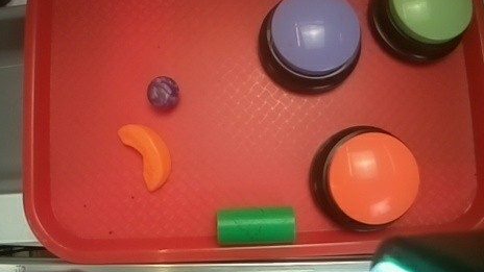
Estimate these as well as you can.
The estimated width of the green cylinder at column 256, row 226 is 28 mm.
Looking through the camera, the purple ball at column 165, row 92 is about 276 mm away.
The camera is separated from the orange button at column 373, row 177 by 252 mm.
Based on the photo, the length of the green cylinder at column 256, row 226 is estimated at 59 mm.
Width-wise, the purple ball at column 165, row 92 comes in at 25 mm.
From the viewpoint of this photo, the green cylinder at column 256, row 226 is 259 mm away.
